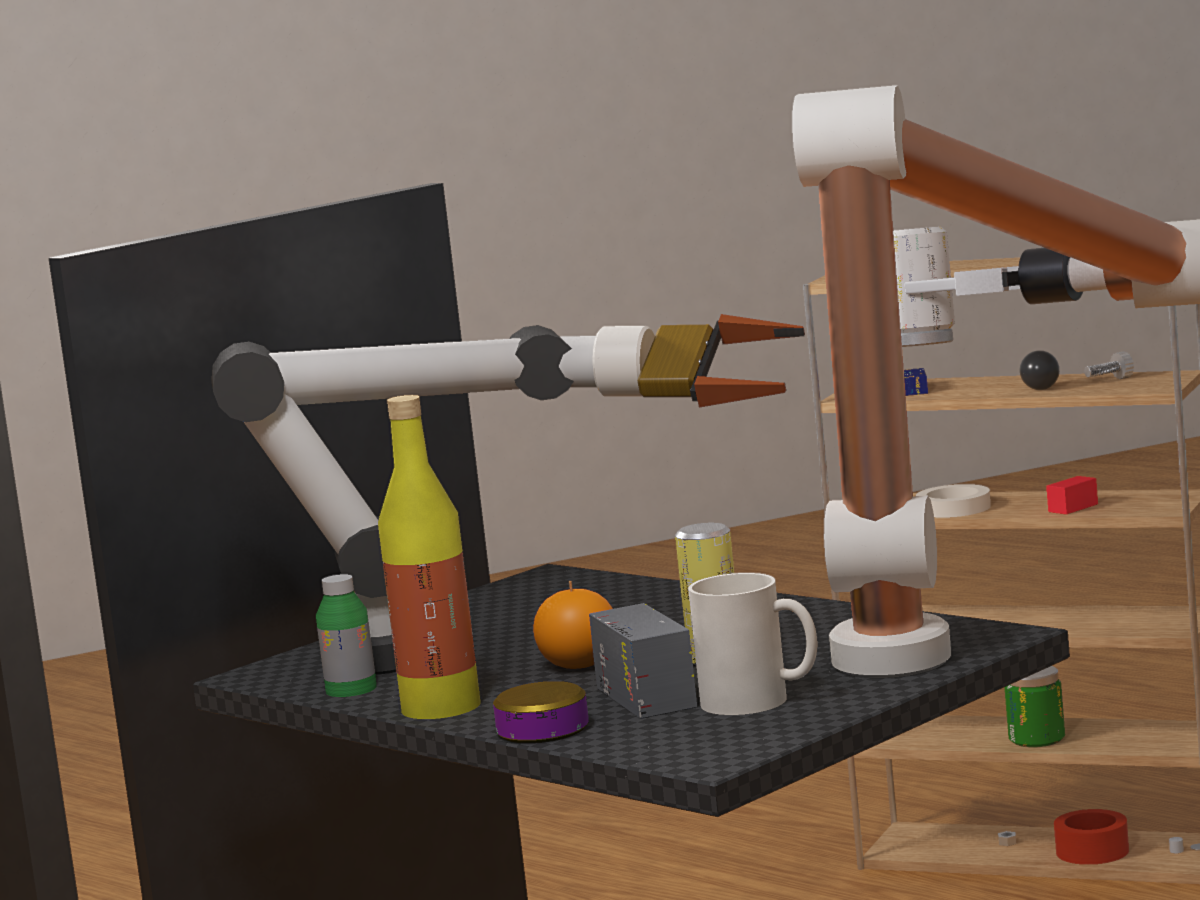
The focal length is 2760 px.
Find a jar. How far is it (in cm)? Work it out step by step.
Location: (922, 265)
Edge pixels: (920, 228), (929, 344)
Apparent span = √((929 − 920)² + (344 − 228)²) = 116 px
True span ≈ 12.6 cm
Depth = focal length × true span ÷ apparent span = 2760 × 12.6 ÷ 116 = 299.8 cm
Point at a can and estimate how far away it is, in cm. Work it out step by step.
Location: (541, 712)
Edge pixels: (495, 718), (586, 706)
Apparent span = √((586 − 495)² + (718 − 706)²) = 92 px
True span ≈ 8.2 cm
Depth = focal length × true span ÷ apparent span = 2760 × 8.2 ÷ 92 = 246.0 cm
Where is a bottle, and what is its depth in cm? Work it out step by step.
Location: (425, 579)
Edge pixels: (402, 396), (442, 717)
Apparent span = √((442 − 402)² + (717 − 396)²) = 323 px
True span ≈ 30.6 cm
Depth = focal length × true span ÷ apparent span = 2760 × 30.6 ÷ 323 = 261.5 cm
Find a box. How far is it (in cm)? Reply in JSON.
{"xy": [643, 660], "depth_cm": 252.4}
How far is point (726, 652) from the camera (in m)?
2.502
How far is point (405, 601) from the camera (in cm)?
258.7
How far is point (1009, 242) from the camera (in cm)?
667.3
